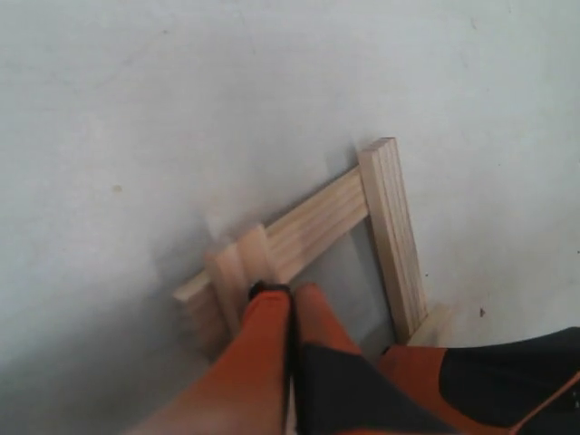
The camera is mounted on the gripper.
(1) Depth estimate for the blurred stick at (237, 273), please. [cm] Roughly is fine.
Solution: about 12 centimeters
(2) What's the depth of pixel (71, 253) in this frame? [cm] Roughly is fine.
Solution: about 11 centimeters
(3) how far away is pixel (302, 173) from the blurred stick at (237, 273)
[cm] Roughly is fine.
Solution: about 5 centimeters
